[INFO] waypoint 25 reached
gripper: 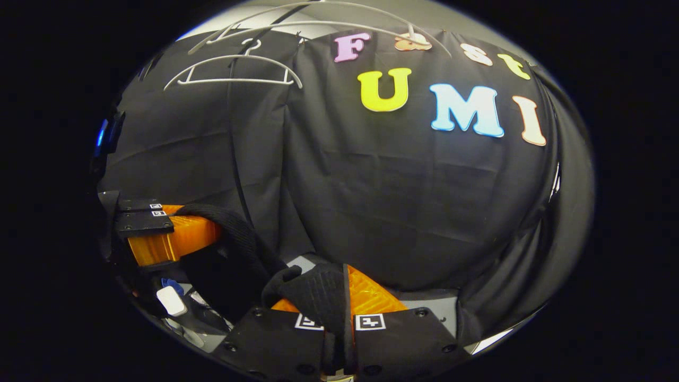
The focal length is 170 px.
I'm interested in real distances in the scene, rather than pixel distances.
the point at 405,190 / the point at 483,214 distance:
0.415 meters.
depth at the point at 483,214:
0.572 meters.
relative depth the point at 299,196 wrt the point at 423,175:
0.351 meters.
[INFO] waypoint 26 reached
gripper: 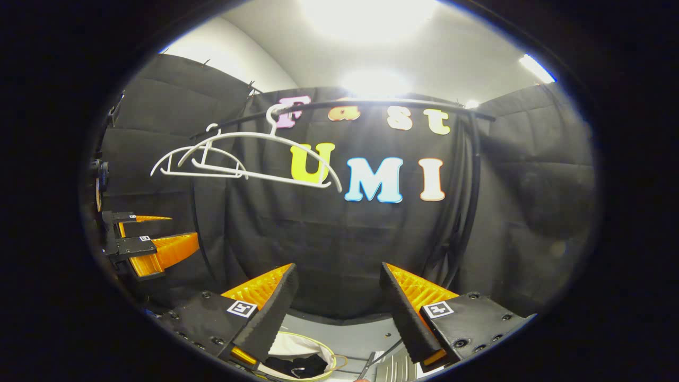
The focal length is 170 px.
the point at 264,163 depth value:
1.065 meters.
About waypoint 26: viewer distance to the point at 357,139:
1.032 meters.
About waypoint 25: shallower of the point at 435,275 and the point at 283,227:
The point at 435,275.
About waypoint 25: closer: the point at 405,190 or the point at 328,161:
The point at 405,190.
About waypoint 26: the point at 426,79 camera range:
1.733 meters.
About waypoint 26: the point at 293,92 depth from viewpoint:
1.090 meters.
